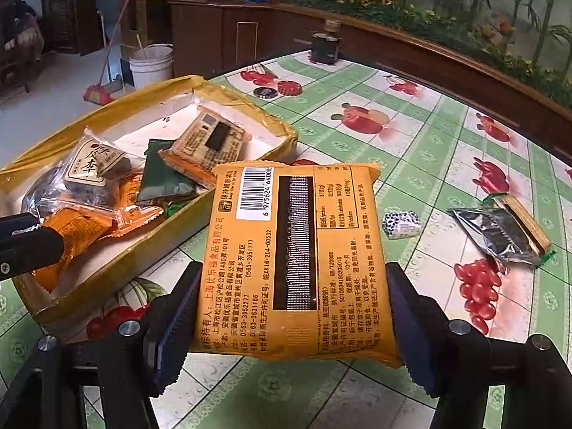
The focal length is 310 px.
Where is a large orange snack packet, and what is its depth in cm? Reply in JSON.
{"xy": [293, 278], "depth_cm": 10.5}
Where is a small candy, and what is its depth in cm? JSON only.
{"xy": [399, 224], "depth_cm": 25.8}
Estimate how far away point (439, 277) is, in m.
0.23
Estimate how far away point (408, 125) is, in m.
0.43
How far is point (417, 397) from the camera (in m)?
0.16
